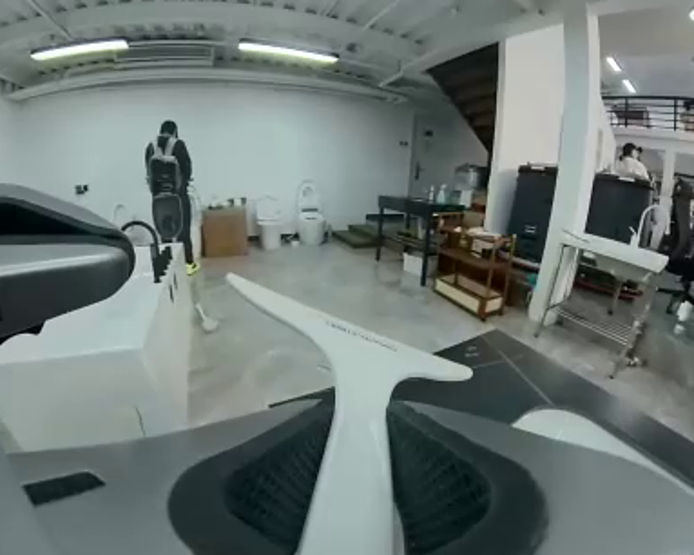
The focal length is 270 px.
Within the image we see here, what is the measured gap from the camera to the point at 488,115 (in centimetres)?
335.0

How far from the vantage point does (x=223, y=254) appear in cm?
358.1

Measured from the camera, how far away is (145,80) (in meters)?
2.895

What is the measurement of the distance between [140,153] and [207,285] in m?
2.442

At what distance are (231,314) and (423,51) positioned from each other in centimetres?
372.0

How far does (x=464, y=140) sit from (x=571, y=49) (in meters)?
3.115

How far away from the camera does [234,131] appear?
12.095ft

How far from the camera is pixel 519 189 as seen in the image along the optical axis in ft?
7.794

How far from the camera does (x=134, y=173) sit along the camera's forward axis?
10.812ft

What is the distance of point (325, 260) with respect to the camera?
3.601m

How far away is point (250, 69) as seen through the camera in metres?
3.495

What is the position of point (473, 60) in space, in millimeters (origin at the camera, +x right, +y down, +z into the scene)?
(1534, -2680, 2641)

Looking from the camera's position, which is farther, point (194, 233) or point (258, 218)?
point (258, 218)

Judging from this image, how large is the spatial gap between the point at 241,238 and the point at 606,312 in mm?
4063

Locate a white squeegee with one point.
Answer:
[348, 439]

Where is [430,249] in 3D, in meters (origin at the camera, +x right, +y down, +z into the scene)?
(0.898, -0.303, 2.863)

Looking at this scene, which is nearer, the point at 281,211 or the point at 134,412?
the point at 134,412

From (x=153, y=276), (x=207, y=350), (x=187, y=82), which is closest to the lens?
(x=153, y=276)
